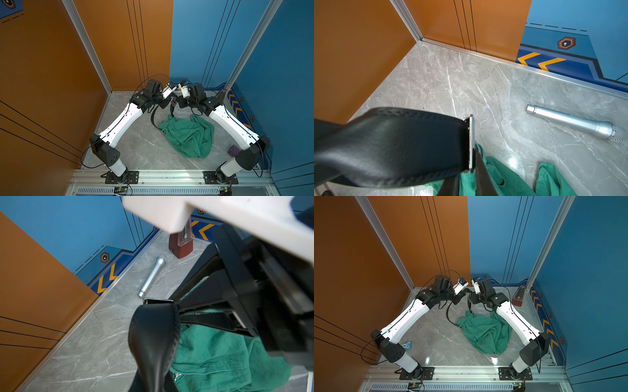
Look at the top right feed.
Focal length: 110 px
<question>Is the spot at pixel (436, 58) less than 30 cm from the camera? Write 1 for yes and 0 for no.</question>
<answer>0</answer>
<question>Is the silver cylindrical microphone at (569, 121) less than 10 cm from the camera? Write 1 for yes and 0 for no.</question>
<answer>0</answer>
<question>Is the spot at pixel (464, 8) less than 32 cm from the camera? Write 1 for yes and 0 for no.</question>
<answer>0</answer>
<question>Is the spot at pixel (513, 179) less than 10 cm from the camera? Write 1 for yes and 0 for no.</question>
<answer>0</answer>
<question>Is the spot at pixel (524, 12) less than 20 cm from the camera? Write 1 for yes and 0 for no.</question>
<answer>0</answer>
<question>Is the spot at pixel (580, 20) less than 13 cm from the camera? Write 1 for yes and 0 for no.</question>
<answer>0</answer>
